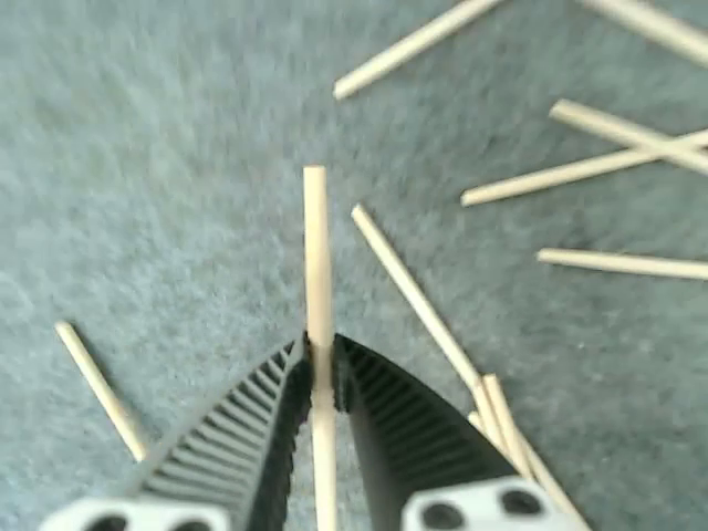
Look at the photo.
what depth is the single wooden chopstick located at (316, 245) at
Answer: I'd say 0.127 metres.
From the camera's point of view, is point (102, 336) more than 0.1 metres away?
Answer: yes
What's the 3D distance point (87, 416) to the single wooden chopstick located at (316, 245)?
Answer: Around 0.159 metres, point to point.
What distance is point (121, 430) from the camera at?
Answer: Approximately 0.220 metres.
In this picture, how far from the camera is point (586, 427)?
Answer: Depth: 0.208 metres.
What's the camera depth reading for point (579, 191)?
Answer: Roughly 0.201 metres.
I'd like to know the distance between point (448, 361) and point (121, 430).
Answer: They're about 0.146 metres apart.
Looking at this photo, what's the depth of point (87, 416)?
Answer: That's 0.221 metres.
